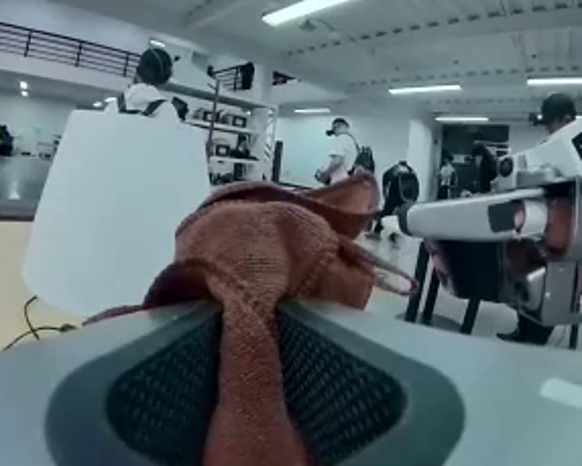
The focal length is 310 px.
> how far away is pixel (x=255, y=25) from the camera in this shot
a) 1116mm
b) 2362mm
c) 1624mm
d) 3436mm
d
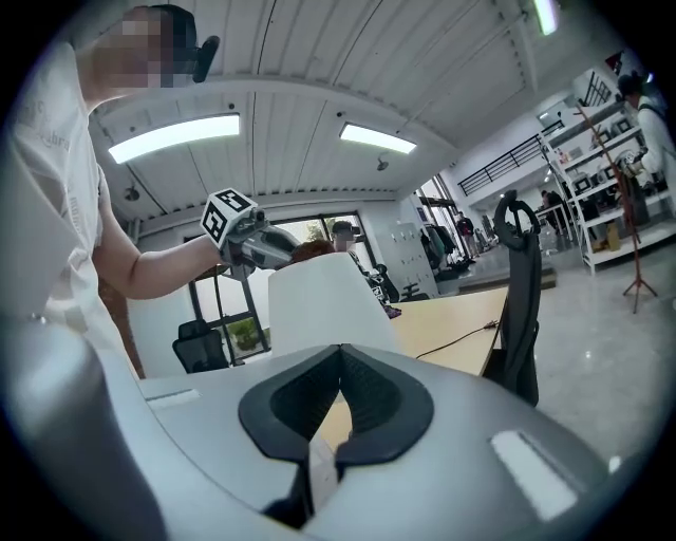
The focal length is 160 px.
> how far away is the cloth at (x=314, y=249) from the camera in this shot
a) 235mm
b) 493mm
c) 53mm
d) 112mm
a
